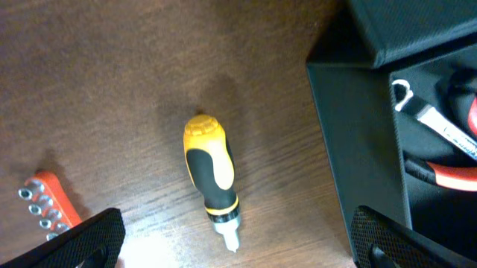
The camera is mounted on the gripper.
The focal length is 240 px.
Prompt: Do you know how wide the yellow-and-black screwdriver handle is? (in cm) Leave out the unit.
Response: 2.8

